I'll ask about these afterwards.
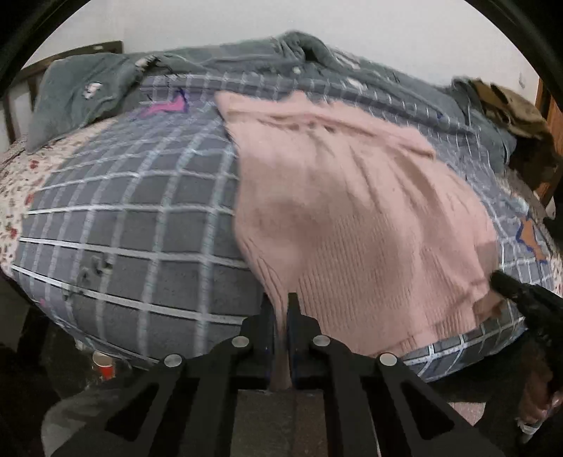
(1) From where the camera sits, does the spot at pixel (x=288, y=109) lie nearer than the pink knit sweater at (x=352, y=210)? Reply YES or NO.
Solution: NO.
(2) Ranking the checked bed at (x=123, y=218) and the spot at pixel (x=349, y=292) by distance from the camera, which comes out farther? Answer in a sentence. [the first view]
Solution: The checked bed at (x=123, y=218) sits farther back.
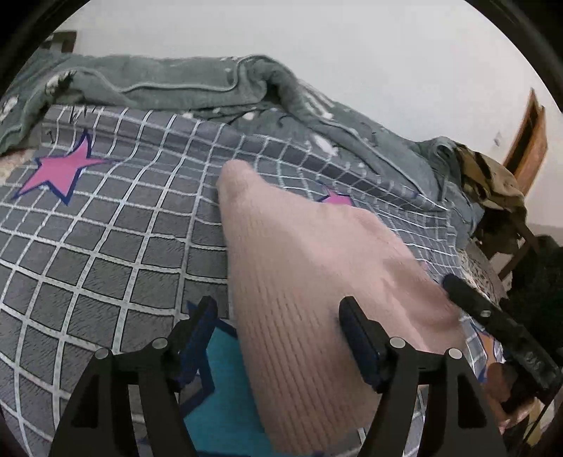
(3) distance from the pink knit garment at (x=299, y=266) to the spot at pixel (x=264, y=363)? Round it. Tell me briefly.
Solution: Estimated: 6 centimeters.
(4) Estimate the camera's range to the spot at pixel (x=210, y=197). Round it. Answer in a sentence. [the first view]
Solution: It's roughly 16 centimeters from the lens.
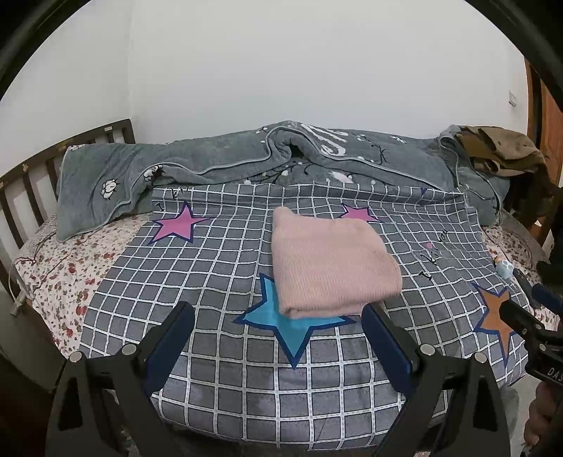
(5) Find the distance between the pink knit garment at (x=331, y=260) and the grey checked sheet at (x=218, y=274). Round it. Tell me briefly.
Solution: Roughly 20 centimeters in a straight line.
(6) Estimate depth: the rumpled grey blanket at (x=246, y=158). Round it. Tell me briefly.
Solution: Maybe 60 centimeters.
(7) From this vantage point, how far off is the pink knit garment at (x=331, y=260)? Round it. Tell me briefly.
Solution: 33 centimeters or so.
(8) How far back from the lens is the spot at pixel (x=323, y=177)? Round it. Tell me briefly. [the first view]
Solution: Looks like 17 centimeters.
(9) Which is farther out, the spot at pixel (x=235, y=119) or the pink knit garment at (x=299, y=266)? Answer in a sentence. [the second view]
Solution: The spot at pixel (x=235, y=119), it's more distant.
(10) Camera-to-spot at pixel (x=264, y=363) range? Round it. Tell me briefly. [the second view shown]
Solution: About 10 centimeters from the camera.
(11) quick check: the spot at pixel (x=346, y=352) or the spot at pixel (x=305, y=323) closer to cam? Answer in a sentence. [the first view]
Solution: That would be the spot at pixel (x=346, y=352).
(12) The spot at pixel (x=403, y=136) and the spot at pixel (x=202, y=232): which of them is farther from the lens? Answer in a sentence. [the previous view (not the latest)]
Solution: That would be the spot at pixel (x=403, y=136).
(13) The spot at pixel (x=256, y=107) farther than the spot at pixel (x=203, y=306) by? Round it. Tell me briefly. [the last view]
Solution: 51 centimeters, approximately.
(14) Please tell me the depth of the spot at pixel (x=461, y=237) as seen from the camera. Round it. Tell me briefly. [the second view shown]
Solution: Somewhere near 54 centimeters.
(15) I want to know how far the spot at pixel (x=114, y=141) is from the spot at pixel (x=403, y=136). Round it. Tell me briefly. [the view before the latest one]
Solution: Somewhere around 100 centimeters.
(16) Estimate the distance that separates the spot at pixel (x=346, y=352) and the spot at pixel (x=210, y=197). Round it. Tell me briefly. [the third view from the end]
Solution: About 14 centimeters, straight-line.
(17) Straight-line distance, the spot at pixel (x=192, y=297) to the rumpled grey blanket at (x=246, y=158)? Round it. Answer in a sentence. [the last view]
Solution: They're about 44 centimeters apart.
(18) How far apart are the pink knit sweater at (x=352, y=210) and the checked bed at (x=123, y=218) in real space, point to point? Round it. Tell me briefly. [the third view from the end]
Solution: roughly 18 centimeters
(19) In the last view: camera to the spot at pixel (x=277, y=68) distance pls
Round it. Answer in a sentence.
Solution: I'd say 70 centimeters.
